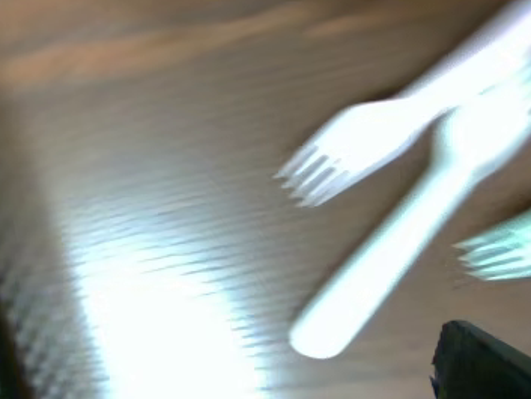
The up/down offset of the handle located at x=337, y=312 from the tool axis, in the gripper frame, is 0.084 metres down.
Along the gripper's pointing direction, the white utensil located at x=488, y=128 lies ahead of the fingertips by 0.128 metres.
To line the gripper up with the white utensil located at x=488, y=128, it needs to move 0.123 metres right.
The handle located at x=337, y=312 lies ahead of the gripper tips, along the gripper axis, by 0.111 metres.
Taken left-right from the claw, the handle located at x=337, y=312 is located 0.063 metres right.
